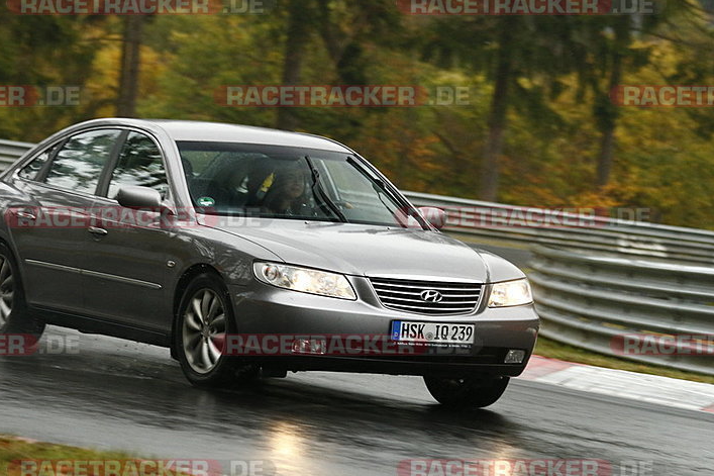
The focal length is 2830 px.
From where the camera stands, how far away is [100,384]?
1783 centimetres

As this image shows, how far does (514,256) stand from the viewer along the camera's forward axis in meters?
42.4

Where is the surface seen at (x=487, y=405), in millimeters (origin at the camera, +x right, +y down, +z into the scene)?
(869, 1118, 18893)

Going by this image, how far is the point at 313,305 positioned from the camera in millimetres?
16029

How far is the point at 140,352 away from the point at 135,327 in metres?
3.66

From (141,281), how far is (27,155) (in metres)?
3.59

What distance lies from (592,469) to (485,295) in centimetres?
238

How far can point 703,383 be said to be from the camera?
2425 centimetres

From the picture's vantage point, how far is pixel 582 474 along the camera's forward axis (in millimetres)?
14456

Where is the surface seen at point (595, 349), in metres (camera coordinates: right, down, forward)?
(2.31, 1.08, 27.48)

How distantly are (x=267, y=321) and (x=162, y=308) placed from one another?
5.66ft

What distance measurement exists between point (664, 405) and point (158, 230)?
502cm

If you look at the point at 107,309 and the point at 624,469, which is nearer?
the point at 624,469

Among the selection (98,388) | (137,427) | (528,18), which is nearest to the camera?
(137,427)

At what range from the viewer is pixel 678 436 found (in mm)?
18179

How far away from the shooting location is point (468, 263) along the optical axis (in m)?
17.3

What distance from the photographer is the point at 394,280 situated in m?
16.3

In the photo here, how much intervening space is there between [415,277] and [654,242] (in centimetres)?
2850

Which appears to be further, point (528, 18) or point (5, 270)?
point (528, 18)

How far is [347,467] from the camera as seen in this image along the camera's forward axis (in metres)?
13.6

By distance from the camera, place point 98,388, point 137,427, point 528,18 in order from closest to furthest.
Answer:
point 137,427, point 98,388, point 528,18

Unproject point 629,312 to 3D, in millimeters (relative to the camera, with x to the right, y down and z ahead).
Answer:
(2613, 716, 27152)

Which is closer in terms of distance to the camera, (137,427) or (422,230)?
(137,427)
